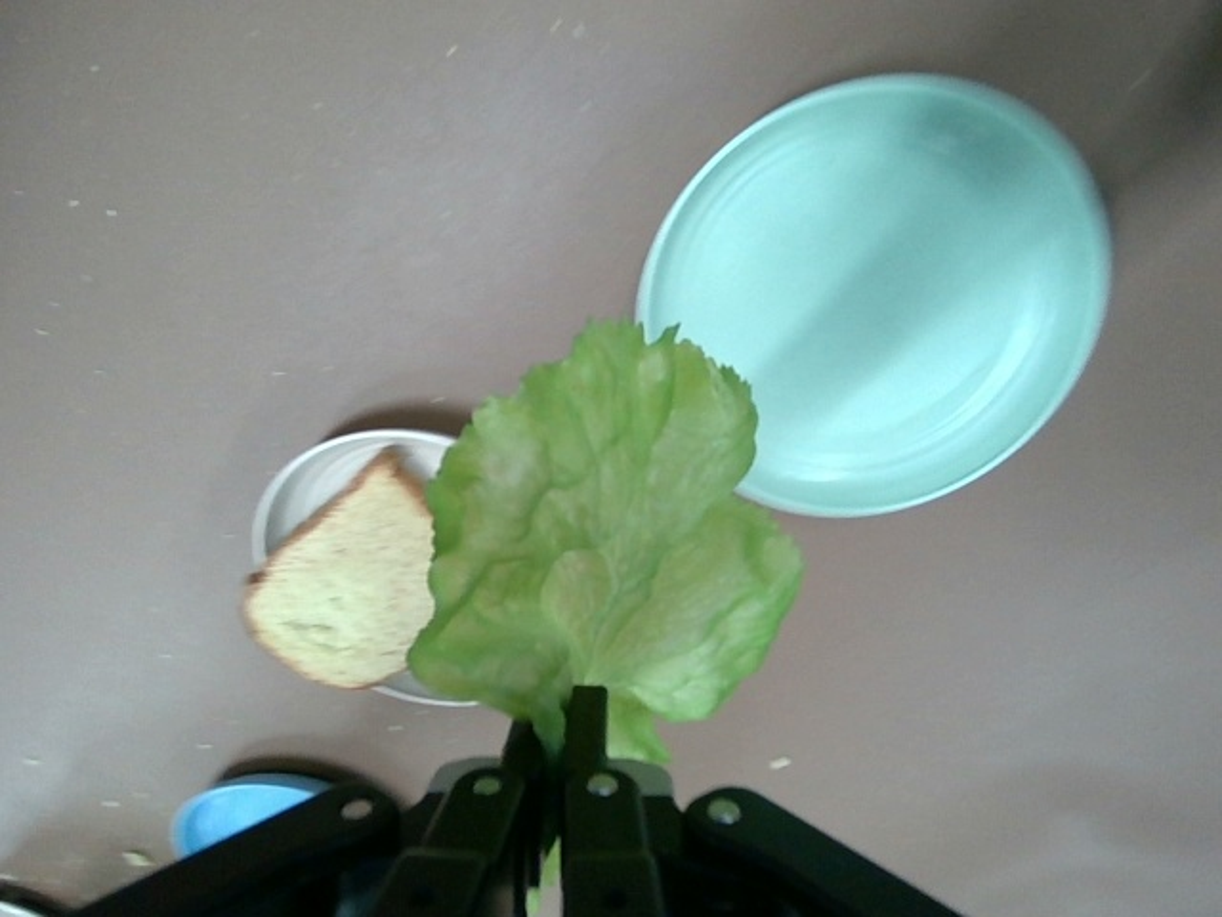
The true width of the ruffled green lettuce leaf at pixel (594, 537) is 3.3in.
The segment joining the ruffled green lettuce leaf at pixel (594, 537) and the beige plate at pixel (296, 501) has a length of 12.7in.
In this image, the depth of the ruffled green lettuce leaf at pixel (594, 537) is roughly 6.3in.
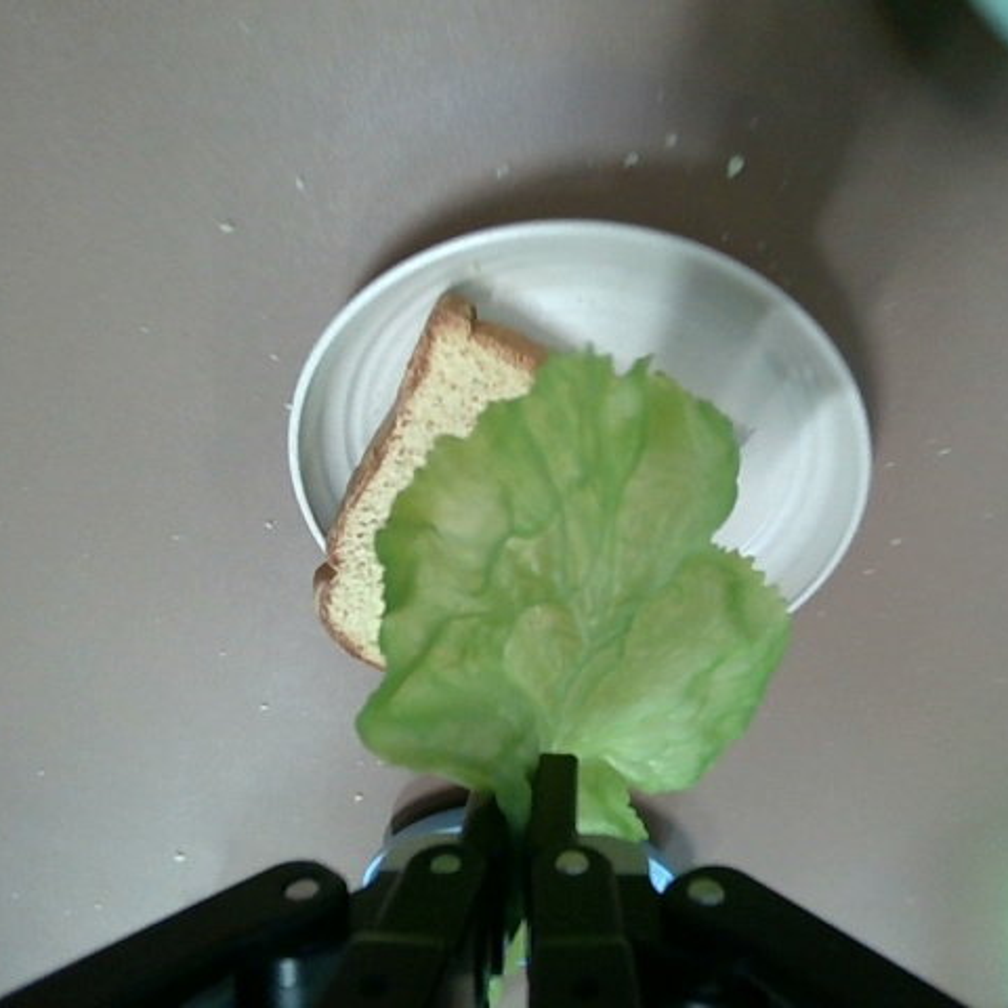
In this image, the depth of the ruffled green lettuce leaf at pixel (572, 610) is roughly 6.4in.
